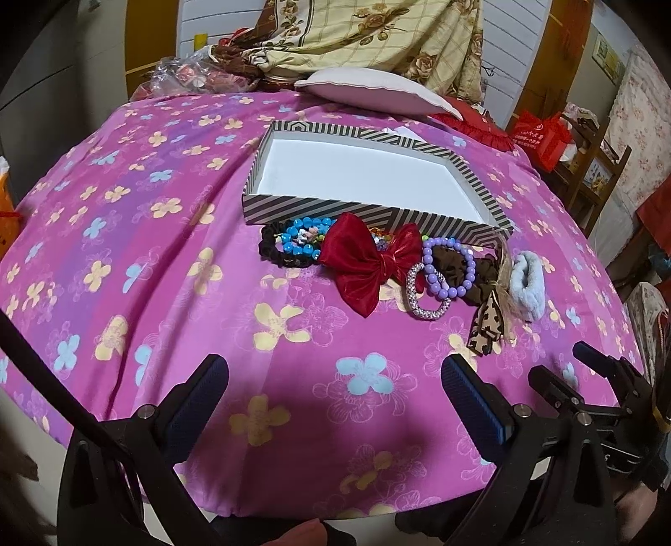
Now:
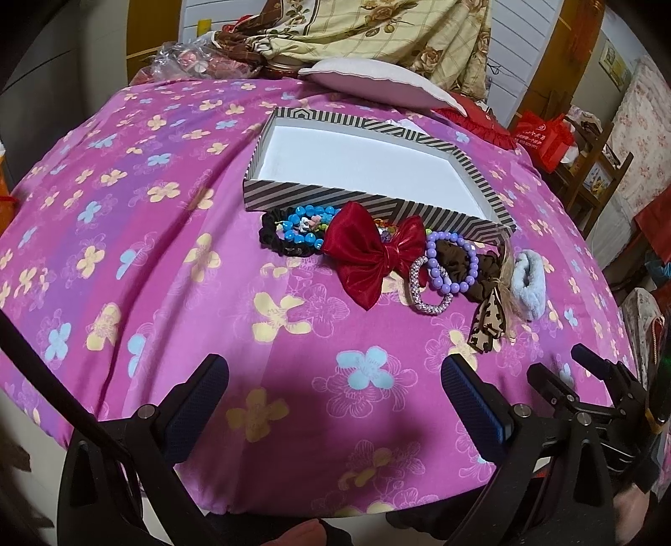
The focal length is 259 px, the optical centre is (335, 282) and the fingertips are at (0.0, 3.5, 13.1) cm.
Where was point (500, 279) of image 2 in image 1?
[498, 282]
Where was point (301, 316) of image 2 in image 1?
[301, 325]
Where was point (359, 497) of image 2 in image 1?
[361, 499]
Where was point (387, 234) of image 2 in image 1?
[383, 242]
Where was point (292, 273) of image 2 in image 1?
[292, 284]
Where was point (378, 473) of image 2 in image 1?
[379, 477]
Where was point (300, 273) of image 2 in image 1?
[299, 283]
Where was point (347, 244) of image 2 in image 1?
[343, 254]
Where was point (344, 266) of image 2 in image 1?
[341, 275]
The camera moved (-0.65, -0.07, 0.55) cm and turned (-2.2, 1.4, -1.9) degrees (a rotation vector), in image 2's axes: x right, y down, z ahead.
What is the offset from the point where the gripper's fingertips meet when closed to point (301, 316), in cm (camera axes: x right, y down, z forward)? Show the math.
In image 1: (301, 325)
Lens distortion: small
Without the rotation = (301, 325) rotated by (2.2, -1.4, 1.9) degrees = (294, 314)
Shift in x = 294 - 301 = -7 px, too small to triangulate
Depth ~ 18.3 cm
Right of the camera = (x - centre x) * depth / focal length = (301 - 335) * 18.3 / 259 = -2.4 cm
Down from the camera = (y - centre y) * depth / focal length = (316 - 282) * 18.3 / 259 = 2.4 cm
From the fingertips = (right, down, depth) - fingertips = (-2.4, 2.4, 18.3) - (0.0, 3.5, 13.1) = (-2.4, -1.1, 5.2) cm
Between the fingers? no
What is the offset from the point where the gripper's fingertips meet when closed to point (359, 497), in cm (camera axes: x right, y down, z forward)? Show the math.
In image 1: (361, 499)
Lens distortion: too large to triangulate
Depth ~ 11.9 cm
Right of the camera ~ 1.5 cm
Down from the camera ~ 13.3 cm
From the fingertips = (right, down, depth) - fingertips = (1.5, 13.3, 11.9) - (0.0, 3.5, 13.1) = (1.5, 9.8, -1.2) cm
Between the fingers? no
